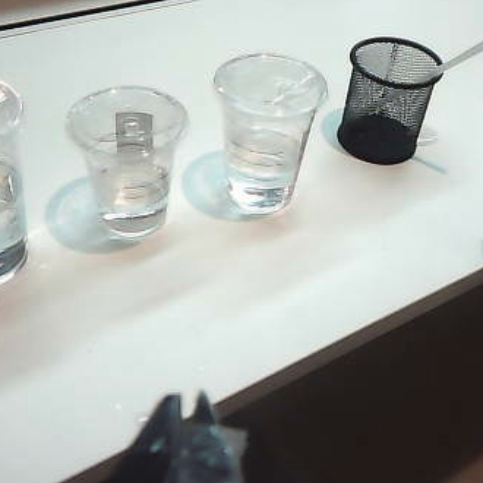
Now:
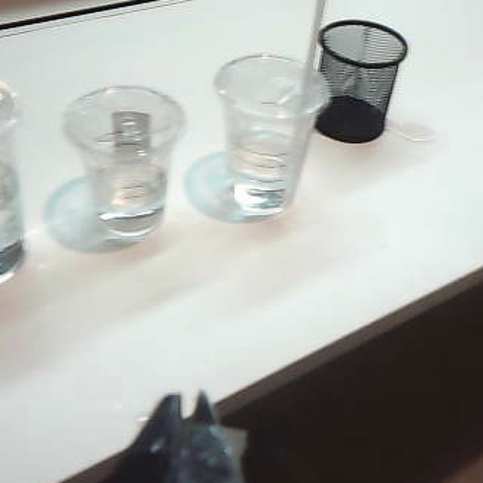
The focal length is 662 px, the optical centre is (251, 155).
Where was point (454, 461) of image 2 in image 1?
[455, 462]
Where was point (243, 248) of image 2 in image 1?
[244, 248]
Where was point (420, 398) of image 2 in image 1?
[422, 399]
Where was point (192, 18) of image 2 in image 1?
[195, 18]
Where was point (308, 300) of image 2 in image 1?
[308, 301]
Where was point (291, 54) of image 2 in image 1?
[289, 53]
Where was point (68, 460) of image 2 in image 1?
[68, 459]
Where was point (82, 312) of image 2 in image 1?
[83, 312]
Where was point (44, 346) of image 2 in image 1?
[45, 345]
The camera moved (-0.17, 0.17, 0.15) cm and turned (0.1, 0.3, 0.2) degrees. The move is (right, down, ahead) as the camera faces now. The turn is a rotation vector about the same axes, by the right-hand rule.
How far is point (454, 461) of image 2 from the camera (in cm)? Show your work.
Match in image 1: (455, 462)
Lens distortion: small
Without the rotation = (455, 462) rotated by (-0.1, -0.3, -0.2) degrees = (452, 462)
Shift in x = 452 − 454 = -2 px, too small to triangulate
Depth by eye ≈ 123.7 cm
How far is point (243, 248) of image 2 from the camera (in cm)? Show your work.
Match in image 1: (244, 248)
Lens distortion: small
Without the rotation = (244, 248) rotated by (-0.1, -0.3, -0.2) degrees = (241, 249)
Shift in x = 241 − 243 = -2 px, too small to triangulate
Depth by eye ≈ 57.6 cm
